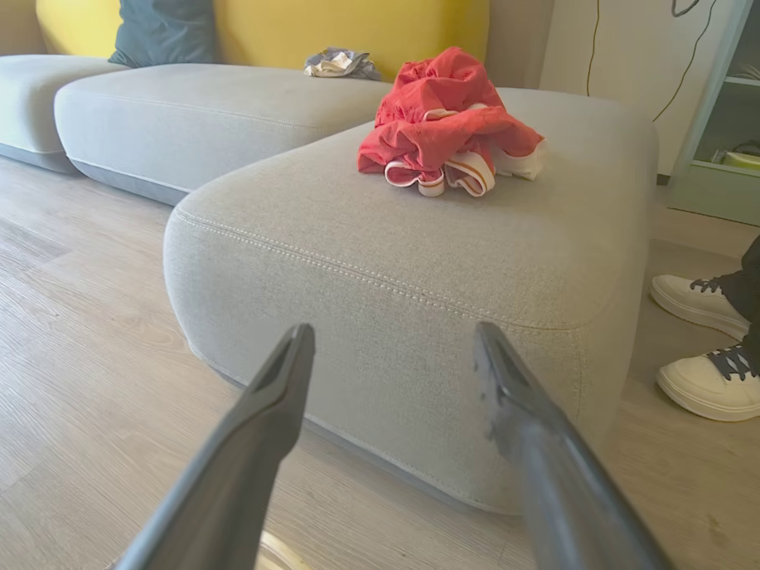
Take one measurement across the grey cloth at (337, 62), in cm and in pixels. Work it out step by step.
Actual size: about 18.9 cm
Edge pixels: (306, 61), (374, 64)
Apparent size = sqrt((374 - 306)^2 + (64 - 61)^2) = 68 px
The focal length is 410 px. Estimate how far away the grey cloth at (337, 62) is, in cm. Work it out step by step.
Distance from the camera = focal length * actual size / apparent size = 410 * 18.9 / 68 = 114.0 cm
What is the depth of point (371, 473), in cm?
56.8
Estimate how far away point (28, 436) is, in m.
0.589
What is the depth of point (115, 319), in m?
0.820
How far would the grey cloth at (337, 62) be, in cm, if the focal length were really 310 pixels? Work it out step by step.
Distance from the camera = focal length * actual size / apparent size = 310 * 18.9 / 68 = 86.2 cm
